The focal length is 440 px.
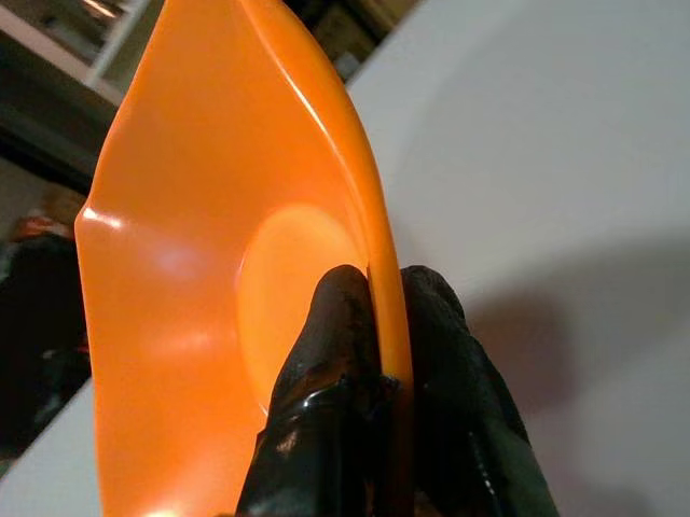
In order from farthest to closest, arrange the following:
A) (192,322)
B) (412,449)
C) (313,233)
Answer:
1. (192,322)
2. (313,233)
3. (412,449)

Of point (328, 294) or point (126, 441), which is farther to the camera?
point (126, 441)

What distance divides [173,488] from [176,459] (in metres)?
0.011

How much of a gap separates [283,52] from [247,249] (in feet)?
0.361

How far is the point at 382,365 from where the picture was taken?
6.5 centimetres

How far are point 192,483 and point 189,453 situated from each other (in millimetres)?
12

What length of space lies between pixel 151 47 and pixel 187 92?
0.051ft

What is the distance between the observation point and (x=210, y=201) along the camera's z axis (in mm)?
173

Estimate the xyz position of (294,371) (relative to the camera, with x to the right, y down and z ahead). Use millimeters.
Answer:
(-7, 17, 65)

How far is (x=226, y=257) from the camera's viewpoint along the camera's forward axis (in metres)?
0.186

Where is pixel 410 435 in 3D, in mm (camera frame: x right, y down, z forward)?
(10, 27, 64)

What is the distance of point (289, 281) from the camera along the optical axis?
0.158 metres

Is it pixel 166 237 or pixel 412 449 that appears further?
pixel 166 237

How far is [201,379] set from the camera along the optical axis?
193mm

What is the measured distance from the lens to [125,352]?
198 mm

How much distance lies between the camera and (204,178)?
0.166 m

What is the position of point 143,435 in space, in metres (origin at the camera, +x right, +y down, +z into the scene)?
(-0.087, 0.079, 0.190)

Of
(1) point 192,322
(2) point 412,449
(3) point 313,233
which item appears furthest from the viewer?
(1) point 192,322

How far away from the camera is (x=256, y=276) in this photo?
177 millimetres

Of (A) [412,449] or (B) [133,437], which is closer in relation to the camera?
(A) [412,449]

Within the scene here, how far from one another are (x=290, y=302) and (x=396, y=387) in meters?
0.099

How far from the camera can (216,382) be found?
0.191 meters
